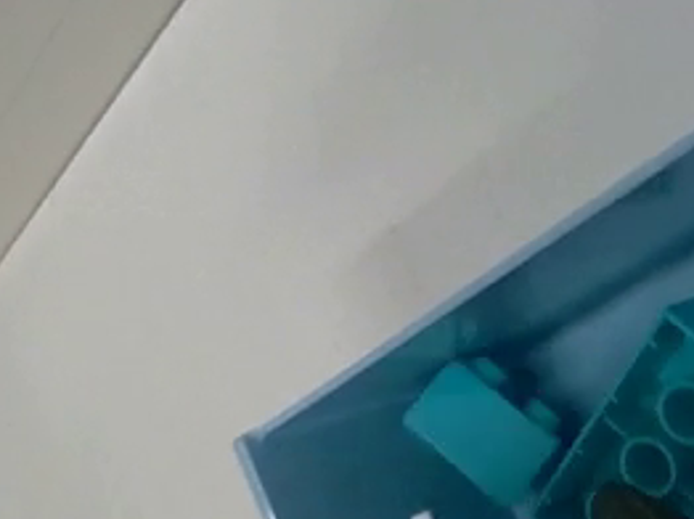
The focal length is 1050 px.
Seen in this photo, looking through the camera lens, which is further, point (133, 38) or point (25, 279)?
point (25, 279)

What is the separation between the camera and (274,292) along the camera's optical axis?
0.342 meters

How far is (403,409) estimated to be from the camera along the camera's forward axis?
0.257 m

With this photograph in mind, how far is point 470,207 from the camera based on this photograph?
0.914 feet

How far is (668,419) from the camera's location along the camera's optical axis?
21.5cm

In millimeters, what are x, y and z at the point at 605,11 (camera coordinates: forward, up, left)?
(244, 55, -58)

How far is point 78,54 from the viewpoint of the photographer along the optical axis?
36.2 cm

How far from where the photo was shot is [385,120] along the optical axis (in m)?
0.297

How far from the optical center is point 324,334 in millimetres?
326

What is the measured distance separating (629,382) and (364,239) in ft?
0.343

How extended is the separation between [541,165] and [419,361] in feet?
0.208

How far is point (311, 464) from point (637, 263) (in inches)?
3.35

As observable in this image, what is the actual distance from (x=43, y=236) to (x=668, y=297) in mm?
298

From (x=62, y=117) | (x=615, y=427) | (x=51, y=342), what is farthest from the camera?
(x=51, y=342)

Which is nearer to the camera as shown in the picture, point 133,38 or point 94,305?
point 133,38

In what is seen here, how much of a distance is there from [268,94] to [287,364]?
0.281ft

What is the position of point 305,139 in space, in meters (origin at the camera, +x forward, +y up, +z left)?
(0.322, 0.036, 0.013)

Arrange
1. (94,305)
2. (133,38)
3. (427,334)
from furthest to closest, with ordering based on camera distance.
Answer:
(94,305)
(133,38)
(427,334)

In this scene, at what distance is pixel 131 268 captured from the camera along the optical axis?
40.5cm

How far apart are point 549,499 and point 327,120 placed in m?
0.130

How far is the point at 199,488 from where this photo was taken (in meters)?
0.388

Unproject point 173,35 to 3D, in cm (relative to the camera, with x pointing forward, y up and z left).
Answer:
(36.5, 7.5, 5.9)
